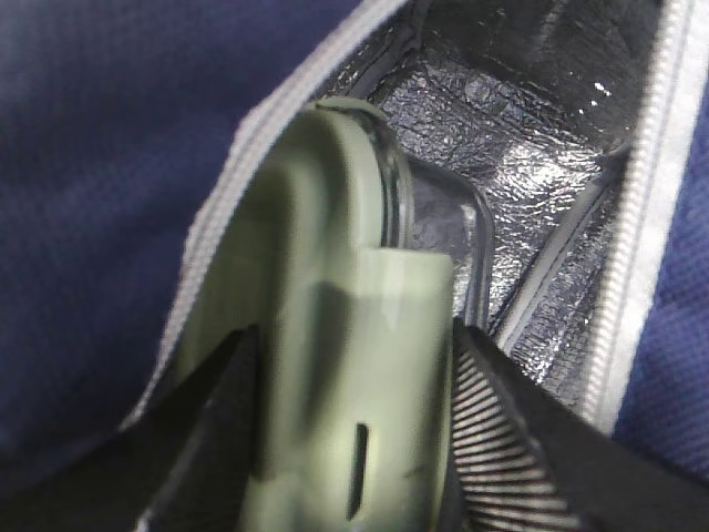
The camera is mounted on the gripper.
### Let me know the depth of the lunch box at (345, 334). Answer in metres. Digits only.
0.100

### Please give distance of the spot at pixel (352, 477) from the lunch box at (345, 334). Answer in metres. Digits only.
0.025

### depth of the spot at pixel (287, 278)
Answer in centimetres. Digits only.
10.9

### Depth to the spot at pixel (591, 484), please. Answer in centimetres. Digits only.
6.4

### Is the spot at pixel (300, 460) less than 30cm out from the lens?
Yep.

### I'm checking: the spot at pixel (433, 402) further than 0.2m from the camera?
Nope.

